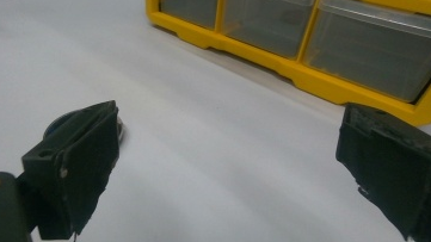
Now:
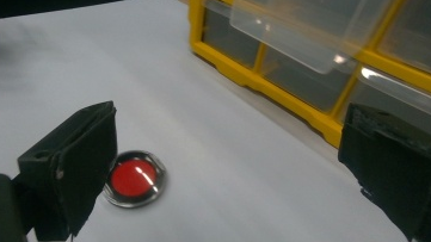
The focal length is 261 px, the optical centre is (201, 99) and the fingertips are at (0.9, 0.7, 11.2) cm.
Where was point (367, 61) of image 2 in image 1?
out of view
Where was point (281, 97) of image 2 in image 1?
[245, 51]
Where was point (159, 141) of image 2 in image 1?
[126, 105]
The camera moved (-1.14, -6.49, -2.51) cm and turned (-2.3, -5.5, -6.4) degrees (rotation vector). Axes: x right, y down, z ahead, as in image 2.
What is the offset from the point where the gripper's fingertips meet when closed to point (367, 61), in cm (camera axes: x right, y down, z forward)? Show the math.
Same point in image 1: out of view, so can't triangulate
Depth ≈ 26.3 cm
Right of the camera ≈ 16.9 cm
Down from the camera ≈ -3.9 cm
From the fingertips = (right, down, depth) - fingertips = (16.9, -3.9, 26.3) - (0.9, 0.7, 11.2) = (16.0, -4.6, 15.1) cm
Would closing now pinch that exact spot? no
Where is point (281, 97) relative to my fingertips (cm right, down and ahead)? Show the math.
Same point in image 1: (245, 51)
Lens distortion: small
With the camera's turn undone = (245, 51) rotated by (2.3, 5.5, 6.4) degrees = (278, 46)
Disparity in y = 46 - 97 = -51 px
Pixels from centre = 46 - 99 = -53 px
Depth = (focal length · move down - pixels from centre · move ahead) / disparity = (261 · (-6.49) - (-53) · (-2.51)) / (-51) = (-1693.89 - 133.03) / (-51) = -1826.92 / (-51) = 35.8 cm
Right of the camera = (x - centre x) · depth / focal length = (281 - 201) · 35.8 / 261 = 11.0 cm
Down from the camera = (y - centre y) · depth / focal length = (97 - 99) · 35.8 / 261 = -0.3 cm
From the fingertips = (right, down, depth) - fingertips = (11.0, -0.3, 35.8) - (0.9, 0.7, 11.2) = (10.1, -1.0, 24.6) cm
Would closing now pinch that exact spot? no
